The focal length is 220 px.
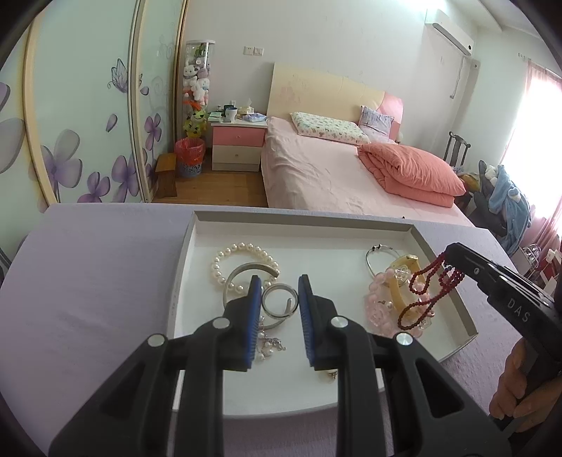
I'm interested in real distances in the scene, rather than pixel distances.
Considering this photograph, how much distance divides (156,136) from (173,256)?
158.6 cm

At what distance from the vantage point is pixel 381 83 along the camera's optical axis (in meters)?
1.739

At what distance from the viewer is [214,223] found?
25.0 cm

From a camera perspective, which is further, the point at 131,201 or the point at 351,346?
the point at 131,201

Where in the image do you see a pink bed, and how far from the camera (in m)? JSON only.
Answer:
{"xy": [333, 175], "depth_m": 1.159}

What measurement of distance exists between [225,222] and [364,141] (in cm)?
177.6

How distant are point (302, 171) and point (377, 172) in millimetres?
536

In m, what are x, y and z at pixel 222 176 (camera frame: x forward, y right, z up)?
(1.764, -0.488, 0.449)

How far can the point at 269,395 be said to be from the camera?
136 millimetres

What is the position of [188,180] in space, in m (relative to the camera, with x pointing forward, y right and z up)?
(1.647, -0.759, 0.401)

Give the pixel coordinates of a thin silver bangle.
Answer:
[372,260]

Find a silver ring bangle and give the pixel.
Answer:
(277, 298)

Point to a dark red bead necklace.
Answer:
(443, 290)

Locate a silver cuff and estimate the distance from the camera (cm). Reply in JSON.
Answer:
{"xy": [246, 268], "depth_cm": 21.5}

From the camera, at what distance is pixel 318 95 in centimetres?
175.5

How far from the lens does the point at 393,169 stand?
3.614ft

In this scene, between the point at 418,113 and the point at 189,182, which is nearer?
the point at 189,182

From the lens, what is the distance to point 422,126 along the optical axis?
83.03 inches

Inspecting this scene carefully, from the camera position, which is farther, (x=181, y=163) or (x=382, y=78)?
(x=382, y=78)

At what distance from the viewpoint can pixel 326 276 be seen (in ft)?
0.791

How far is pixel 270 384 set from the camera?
0.474ft

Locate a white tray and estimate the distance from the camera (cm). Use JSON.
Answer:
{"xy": [197, 246], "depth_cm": 23.5}

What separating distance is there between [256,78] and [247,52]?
0.292 meters
